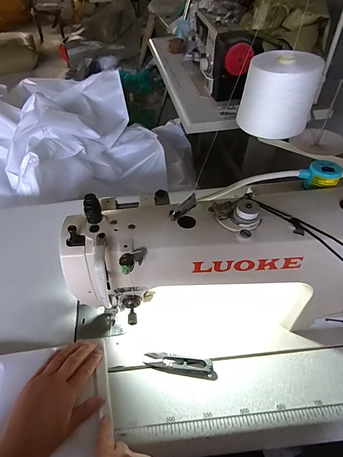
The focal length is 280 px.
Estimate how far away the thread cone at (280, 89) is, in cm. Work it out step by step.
Edges: (290, 50), (267, 139)
Actual span ≈ 22.0 cm
Span in the image = sqrt((290 - 267)^2 + (139 - 50)^2) = 92 px
Depth = focal length * actual span / span in the image = 280 * 22.0 / 92 = 67.0 cm
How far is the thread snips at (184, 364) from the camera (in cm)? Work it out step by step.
Edges: (142, 361), (216, 373)
Actual span ≈ 11.2 cm
Span in the image = sqrt((216 - 142)^2 + (373 - 361)^2) = 75 px
Depth = focal length * actual span / span in the image = 280 * 11.2 / 75 = 41.8 cm
